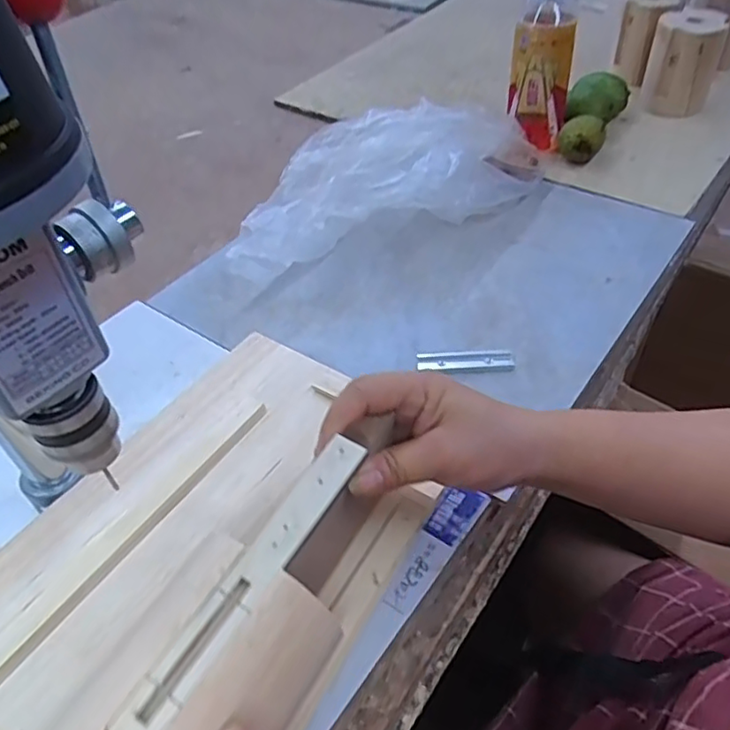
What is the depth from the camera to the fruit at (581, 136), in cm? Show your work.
Edges: (581, 114), (581, 164)
Physical span parallel to the image plane ≈ 5.8 cm
Span in pixels = 164 - 114 = 50 px
Focal length ≈ 610 px
Depth = focal length * physical span / span in pixels = 610 * 5.8 / 50 = 70.8 cm
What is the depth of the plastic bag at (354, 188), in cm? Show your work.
Edges: (237, 236), (527, 146)
Physical span parallel to the image plane ≈ 31.0 cm
Span in pixels = sqrt((527 - 237)^2 + (236 - 146)^2) = 304 px
Depth = focal length * physical span / span in pixels = 610 * 31.0 / 304 = 62.2 cm
